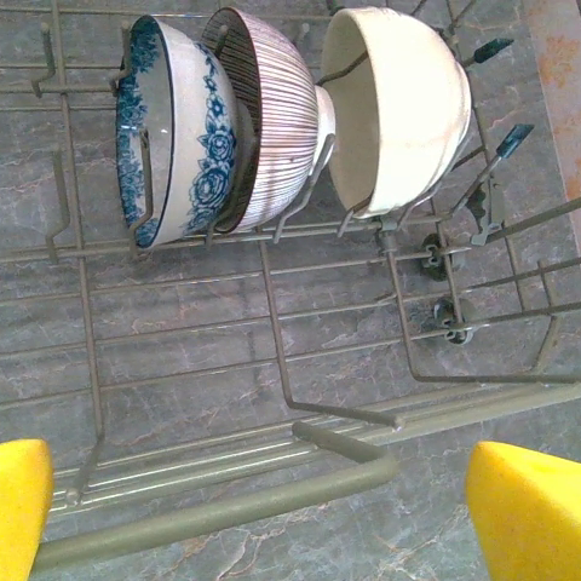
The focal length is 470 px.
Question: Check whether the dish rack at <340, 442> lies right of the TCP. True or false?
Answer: True.

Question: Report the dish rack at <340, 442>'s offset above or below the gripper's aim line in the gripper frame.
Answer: 0.030 m down.

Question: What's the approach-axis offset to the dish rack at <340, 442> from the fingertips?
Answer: 0.037 m.

